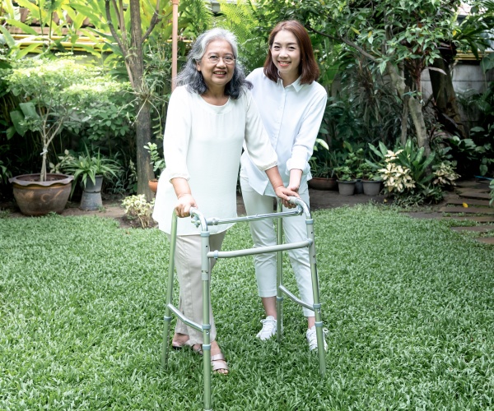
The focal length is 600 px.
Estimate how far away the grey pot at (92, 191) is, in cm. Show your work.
Edge pixels: (96, 175), (95, 210)
Real span ≈ 40.5 cm
Span in the image = √((96 - 95)² + (210 - 175)²) = 35 px
Depth = focal length × real span / span in the image = 600 × 40.5 / 35 = 694.3 cm
